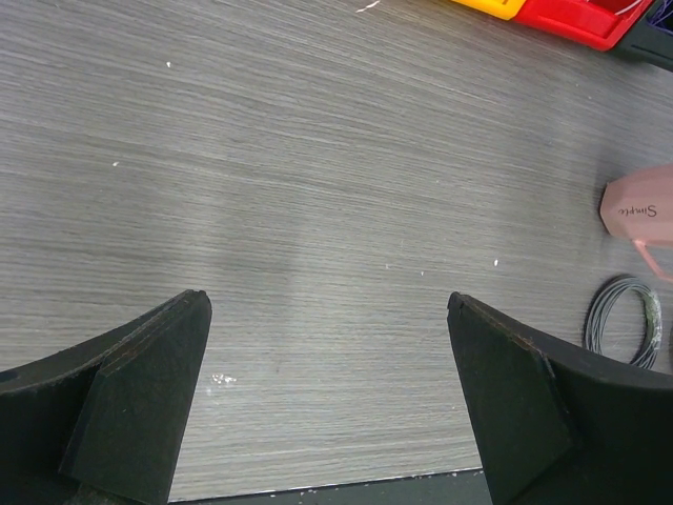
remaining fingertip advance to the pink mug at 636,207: 19.4 cm
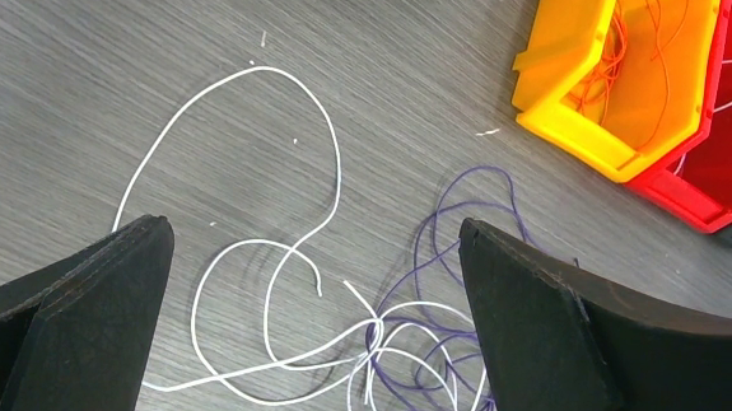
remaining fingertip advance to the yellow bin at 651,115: 20.2 cm
